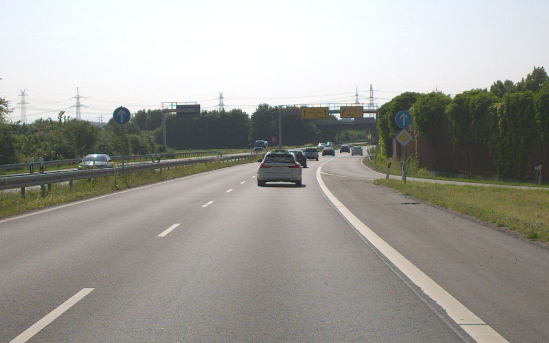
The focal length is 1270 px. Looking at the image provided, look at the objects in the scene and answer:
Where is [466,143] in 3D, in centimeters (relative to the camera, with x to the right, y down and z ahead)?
(1176, -171, 7779)

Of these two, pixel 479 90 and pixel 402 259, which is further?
pixel 479 90

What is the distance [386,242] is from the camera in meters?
20.4

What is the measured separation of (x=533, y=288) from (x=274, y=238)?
7684 mm

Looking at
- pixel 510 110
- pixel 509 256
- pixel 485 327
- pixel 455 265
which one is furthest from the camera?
pixel 510 110

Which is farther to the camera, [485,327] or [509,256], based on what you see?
[509,256]

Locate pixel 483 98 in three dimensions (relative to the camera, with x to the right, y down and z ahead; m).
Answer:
(12.05, -4.18, 73.19)

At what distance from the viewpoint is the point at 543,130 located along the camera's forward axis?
2623 inches

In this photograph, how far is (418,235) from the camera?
22.4m

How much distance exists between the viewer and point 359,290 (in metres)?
13.7

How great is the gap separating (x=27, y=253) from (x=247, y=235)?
204 inches

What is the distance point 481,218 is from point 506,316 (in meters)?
16.3

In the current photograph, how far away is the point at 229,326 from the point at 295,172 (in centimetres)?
4113

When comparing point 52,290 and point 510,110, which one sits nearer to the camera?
point 52,290

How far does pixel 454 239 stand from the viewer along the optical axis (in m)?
21.4

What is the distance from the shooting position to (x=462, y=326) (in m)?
11.0

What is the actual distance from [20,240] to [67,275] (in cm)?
539

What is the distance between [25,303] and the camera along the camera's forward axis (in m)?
12.3

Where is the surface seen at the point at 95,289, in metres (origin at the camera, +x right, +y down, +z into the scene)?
(-1.90, 1.24, 13.48)

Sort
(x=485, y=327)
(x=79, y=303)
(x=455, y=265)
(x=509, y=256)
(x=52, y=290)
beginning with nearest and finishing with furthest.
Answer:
1. (x=485, y=327)
2. (x=79, y=303)
3. (x=52, y=290)
4. (x=455, y=265)
5. (x=509, y=256)

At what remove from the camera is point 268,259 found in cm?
1705

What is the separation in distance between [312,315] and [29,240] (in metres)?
9.70

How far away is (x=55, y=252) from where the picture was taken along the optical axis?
17.9 metres
